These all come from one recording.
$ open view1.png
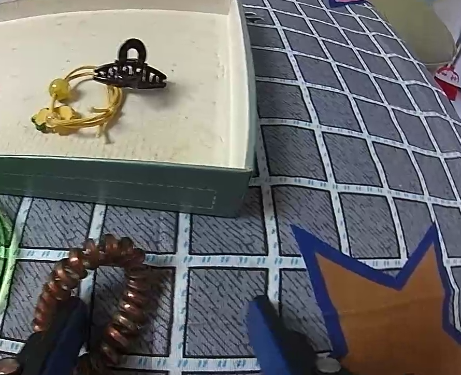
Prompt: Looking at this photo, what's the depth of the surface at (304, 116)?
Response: approx. 19.3 cm

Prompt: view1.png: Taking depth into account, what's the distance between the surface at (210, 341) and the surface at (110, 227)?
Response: approx. 6.5 cm

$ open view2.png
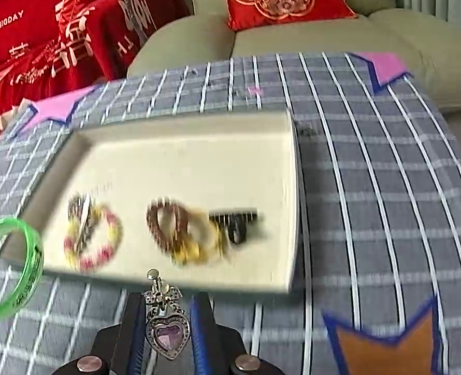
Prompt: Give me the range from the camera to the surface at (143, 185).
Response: approx. 33.9 cm

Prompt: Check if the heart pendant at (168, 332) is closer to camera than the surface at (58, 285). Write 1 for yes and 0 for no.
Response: 1

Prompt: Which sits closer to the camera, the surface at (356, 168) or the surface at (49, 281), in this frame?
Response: the surface at (49, 281)

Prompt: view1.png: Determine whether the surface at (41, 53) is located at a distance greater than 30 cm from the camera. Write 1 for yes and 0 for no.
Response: 0

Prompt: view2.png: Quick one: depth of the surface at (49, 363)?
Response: approx. 21.3 cm

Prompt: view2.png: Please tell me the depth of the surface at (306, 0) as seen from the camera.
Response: approx. 84.6 cm

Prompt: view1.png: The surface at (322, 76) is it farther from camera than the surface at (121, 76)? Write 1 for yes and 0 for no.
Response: 1

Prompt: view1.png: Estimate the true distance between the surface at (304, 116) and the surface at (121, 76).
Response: approx. 11.1 cm

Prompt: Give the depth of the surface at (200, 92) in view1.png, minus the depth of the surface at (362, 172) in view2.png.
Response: -12.5 cm

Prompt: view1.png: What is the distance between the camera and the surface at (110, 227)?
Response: approx. 13.2 cm

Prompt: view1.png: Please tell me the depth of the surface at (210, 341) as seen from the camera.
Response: approx. 11.3 cm

